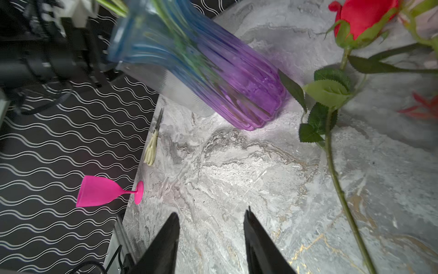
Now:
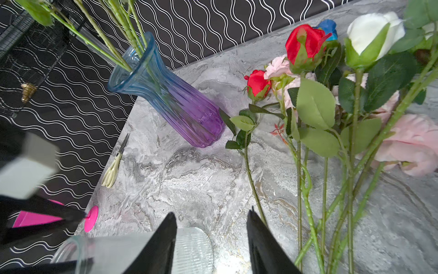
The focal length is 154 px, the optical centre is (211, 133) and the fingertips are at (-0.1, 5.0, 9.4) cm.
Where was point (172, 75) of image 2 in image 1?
[204, 20]
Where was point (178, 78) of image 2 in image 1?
[213, 25]
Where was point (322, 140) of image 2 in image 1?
out of view
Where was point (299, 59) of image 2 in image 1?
out of view
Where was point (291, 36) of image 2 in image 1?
out of view
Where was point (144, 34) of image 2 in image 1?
out of view
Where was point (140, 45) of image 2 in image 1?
out of view
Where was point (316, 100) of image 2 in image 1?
out of view
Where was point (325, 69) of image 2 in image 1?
out of view
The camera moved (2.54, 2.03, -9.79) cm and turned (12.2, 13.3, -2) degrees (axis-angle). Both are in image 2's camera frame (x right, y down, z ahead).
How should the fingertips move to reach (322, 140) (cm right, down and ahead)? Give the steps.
In image 1: out of view, so can't triangulate
Depth by eye: about 19.6 cm
Right of the camera = (x - centre x) * depth / focal length = (322 - 211) * 19.6 / 154 = 14.1 cm
Down from the camera = (y - centre y) * depth / focal length = (140 - 133) * 19.6 / 154 = 0.9 cm
Offset = (right, down, depth) - fingertips = (14.1, 0.9, 19.6) - (-0.1, 5.0, 9.4) = (14.2, -4.1, 10.2) cm
Would the fingertips close on that exact spot? no
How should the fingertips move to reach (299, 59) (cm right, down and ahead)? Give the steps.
In image 1: out of view, so can't triangulate
Depth by eye: about 22.0 cm
Right of the camera: about 12.7 cm
Down from the camera: about -9.8 cm
Offset = (right, down, depth) - fingertips = (12.7, -9.8, 22.0) - (-0.1, 5.0, 9.4) = (12.8, -14.8, 12.6) cm
Would the fingertips close on that exact spot? no
